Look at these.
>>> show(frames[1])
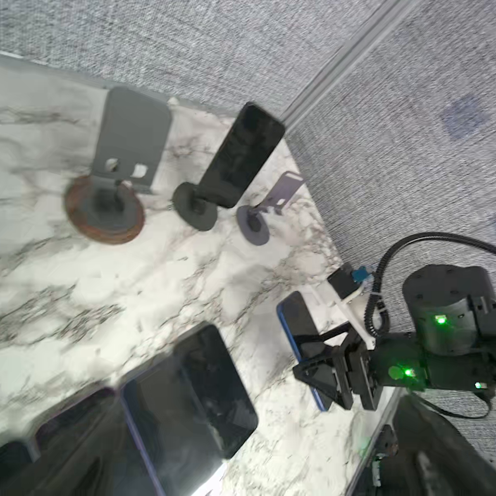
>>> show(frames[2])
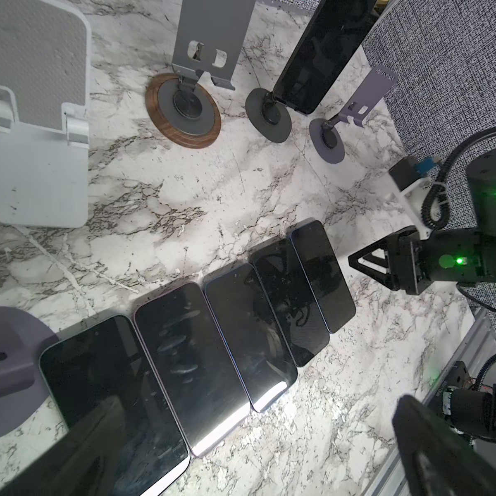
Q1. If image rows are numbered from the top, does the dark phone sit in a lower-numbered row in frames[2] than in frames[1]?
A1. No.

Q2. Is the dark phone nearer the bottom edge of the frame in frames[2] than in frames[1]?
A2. Yes.

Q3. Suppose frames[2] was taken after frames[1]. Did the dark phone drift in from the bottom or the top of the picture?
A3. The top.

